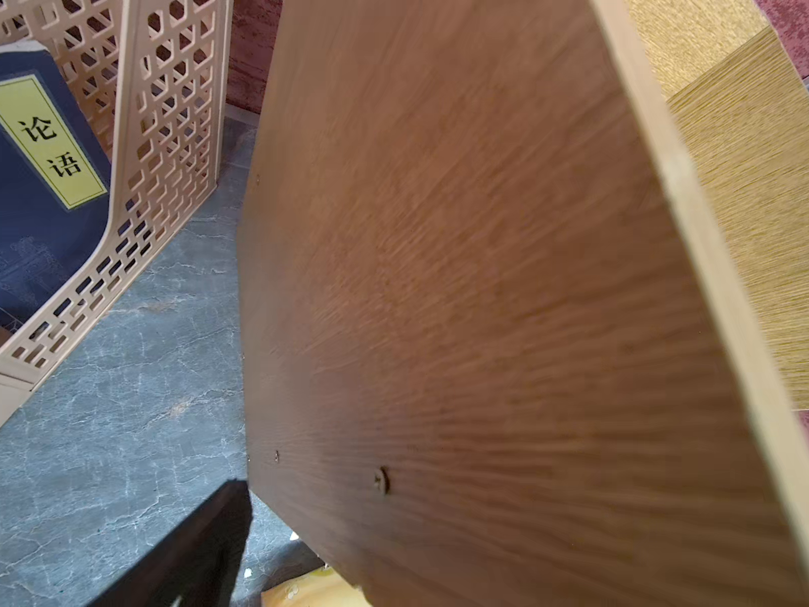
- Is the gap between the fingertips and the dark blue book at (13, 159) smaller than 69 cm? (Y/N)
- Y
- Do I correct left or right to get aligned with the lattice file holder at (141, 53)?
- left
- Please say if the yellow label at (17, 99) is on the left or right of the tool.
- left
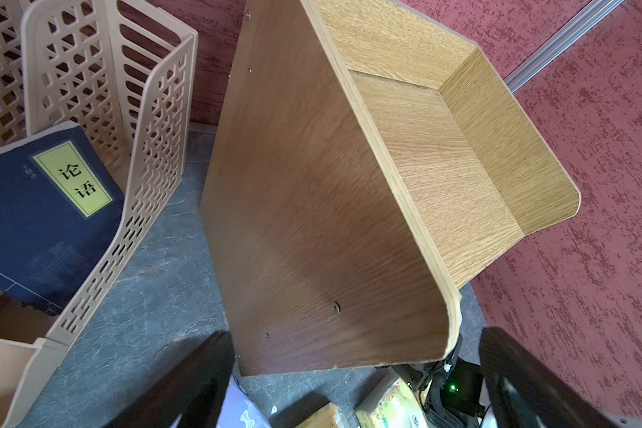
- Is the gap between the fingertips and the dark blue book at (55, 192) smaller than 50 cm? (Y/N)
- Y
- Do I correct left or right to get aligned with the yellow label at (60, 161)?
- left
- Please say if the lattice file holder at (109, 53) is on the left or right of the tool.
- left
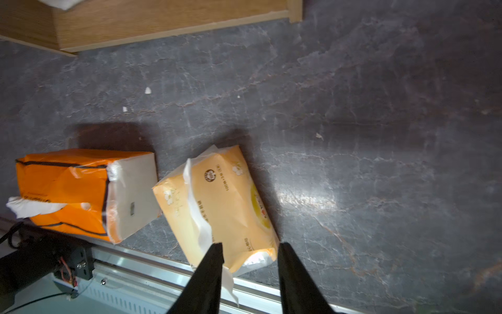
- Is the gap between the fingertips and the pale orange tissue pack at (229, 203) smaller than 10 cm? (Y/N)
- Y
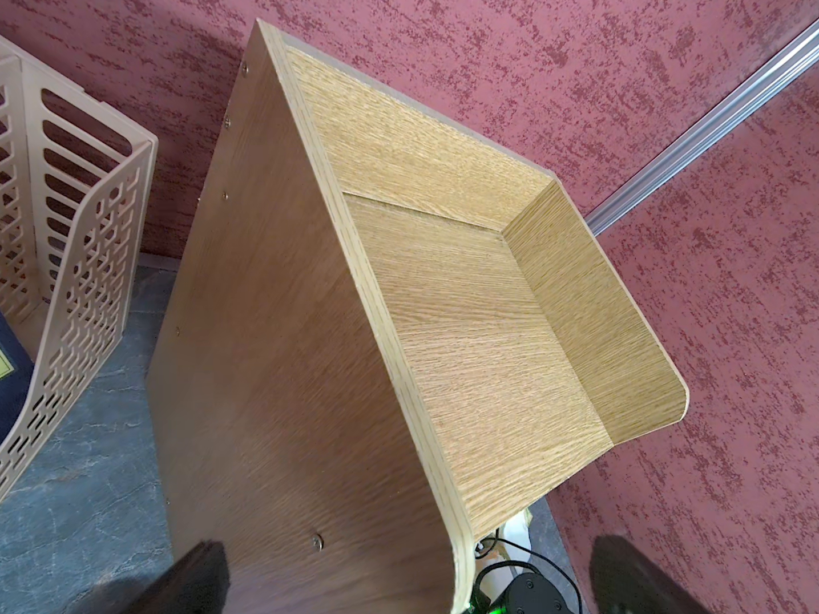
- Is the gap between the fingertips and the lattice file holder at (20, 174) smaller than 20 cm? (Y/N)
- N
